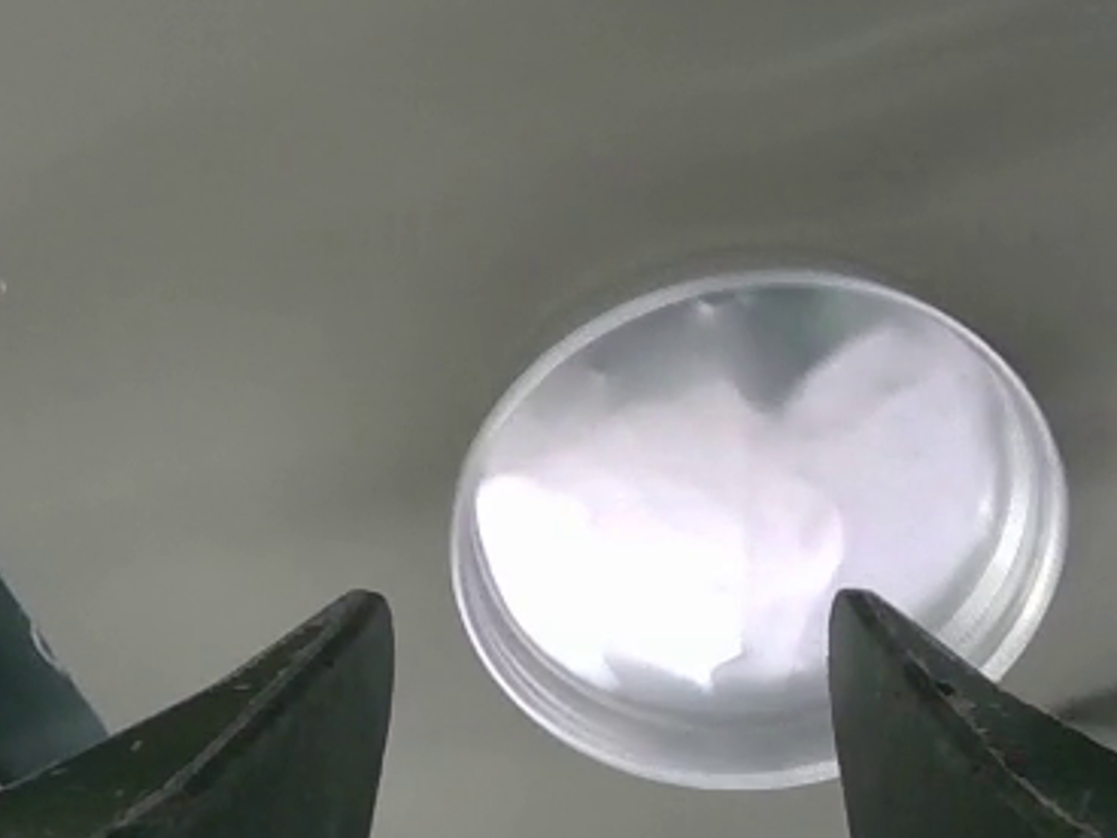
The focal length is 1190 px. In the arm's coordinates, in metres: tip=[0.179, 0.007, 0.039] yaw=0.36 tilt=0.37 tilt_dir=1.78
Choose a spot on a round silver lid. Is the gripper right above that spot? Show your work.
Round silver lid: at (742, 447)
Spot straight below the gripper: (597, 496)
Offset right in the picture: about 0.021 m
Offset up in the picture: about 0.008 m
Picture right, in the arm's axes = (cos(yaw), sin(yaw)) = (cos(0.36), sin(0.36)) = (0.936, 0.352)
Picture up, in the arm's axes = (-sin(yaw), cos(yaw)) = (-0.352, 0.936)
Move = offset right * picture right + offset up * picture up = 0.021 * (0.936, 0.352) + 0.008 * (-0.352, 0.936) = (0.017, 0.015) m
Target = tip + move = (0.179, 0.007) + (0.017, 0.015) = (0.196, 0.022) m
Length of the move = sqrt(0.017^2 + 0.015^2) = 0.023 m
Lined up (within 0.02 m)? 0.023 >= 0.02, so no
